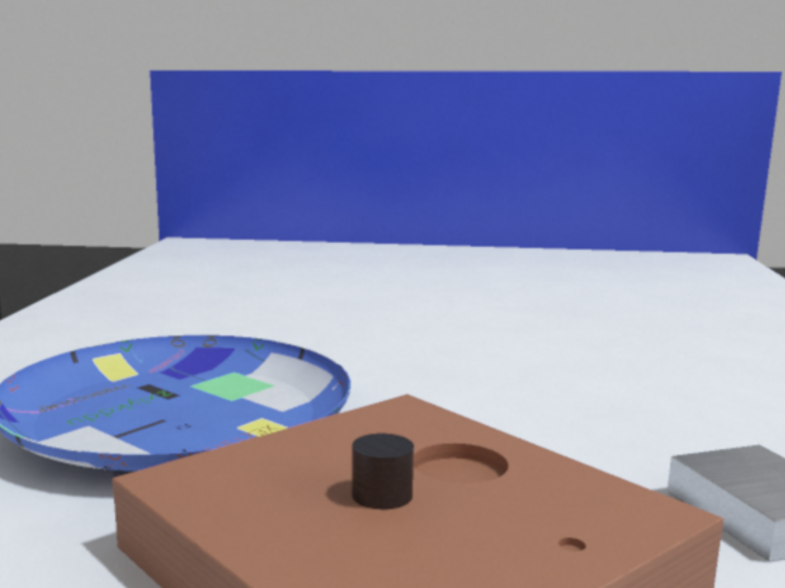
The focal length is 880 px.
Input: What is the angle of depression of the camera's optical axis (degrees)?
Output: Around 13 degrees
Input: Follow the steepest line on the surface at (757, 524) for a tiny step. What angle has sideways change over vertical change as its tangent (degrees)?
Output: Around 0 degrees
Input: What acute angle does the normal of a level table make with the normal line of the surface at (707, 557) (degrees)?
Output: Around 90 degrees
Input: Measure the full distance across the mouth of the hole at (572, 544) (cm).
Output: Around 1 centimeter
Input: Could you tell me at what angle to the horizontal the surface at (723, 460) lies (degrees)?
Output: Around 0 degrees
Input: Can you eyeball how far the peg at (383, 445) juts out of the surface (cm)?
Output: Around 2 centimeters
